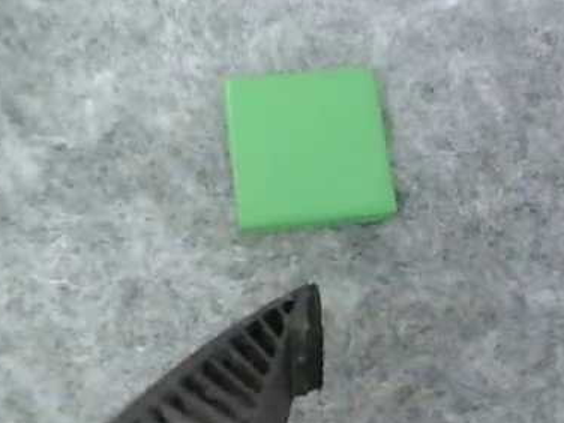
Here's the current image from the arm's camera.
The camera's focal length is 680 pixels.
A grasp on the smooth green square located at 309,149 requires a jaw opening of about 4 cm.
